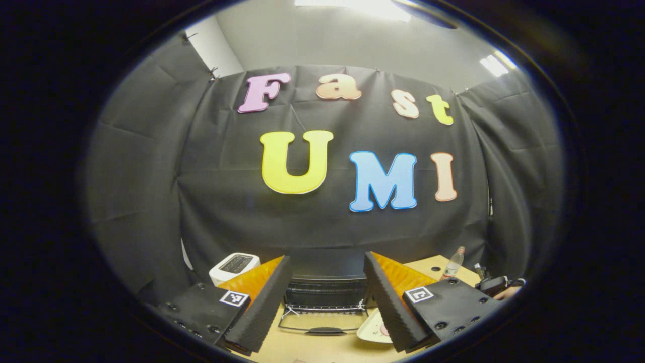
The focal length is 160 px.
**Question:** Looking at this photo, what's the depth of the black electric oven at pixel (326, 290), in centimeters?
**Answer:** 45.3 cm

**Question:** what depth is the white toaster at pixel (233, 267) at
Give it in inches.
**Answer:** 17.2 in

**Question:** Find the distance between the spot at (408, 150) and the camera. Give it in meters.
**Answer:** 0.754 m

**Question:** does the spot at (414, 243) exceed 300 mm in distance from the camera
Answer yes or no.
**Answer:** yes

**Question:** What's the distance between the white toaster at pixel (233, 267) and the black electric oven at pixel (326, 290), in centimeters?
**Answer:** 34.5 cm

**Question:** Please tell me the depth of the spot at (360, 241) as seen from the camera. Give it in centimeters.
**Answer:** 72.6 cm

